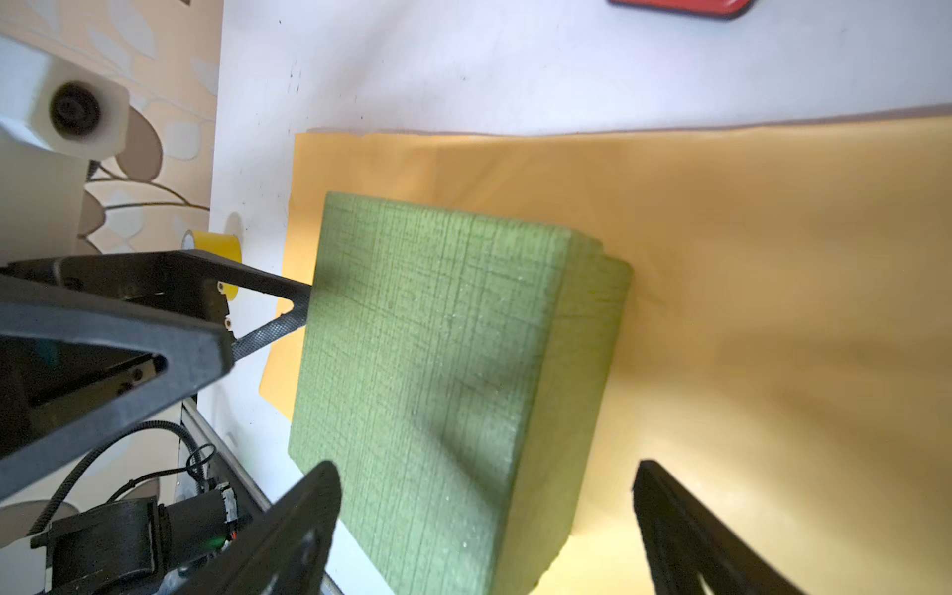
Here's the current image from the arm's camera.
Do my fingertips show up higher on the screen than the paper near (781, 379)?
No.
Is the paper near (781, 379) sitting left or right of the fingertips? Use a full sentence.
In the photo, the paper near (781, 379) is found to the right of the gripper.
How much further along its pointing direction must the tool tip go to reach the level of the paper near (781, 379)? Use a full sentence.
Along where the gripper points, the separation between its tips and the paper near (781, 379) is 2.6 centimeters.
